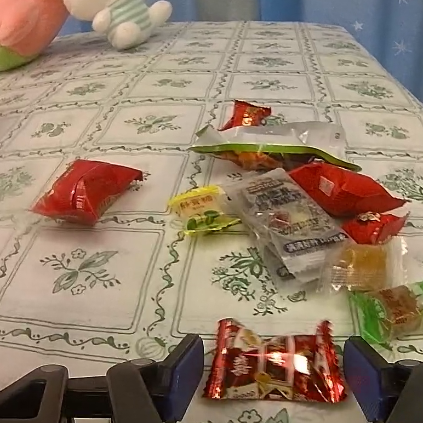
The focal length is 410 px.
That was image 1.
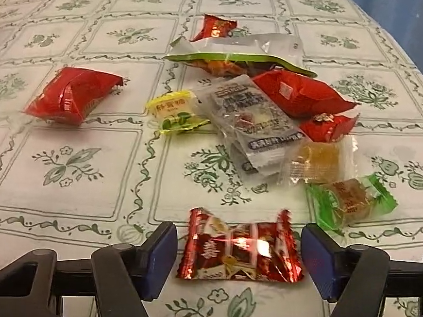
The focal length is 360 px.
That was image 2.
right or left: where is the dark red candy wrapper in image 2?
Left.
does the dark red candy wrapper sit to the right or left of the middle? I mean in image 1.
Left.
